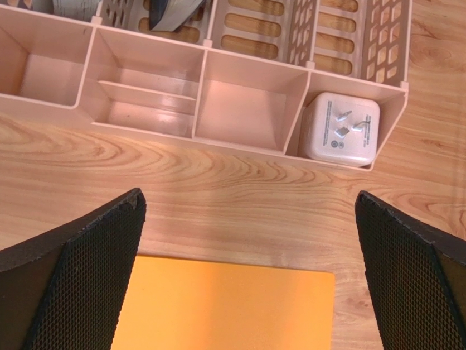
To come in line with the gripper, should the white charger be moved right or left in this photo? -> left
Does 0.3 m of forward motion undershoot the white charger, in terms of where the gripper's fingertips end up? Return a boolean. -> false
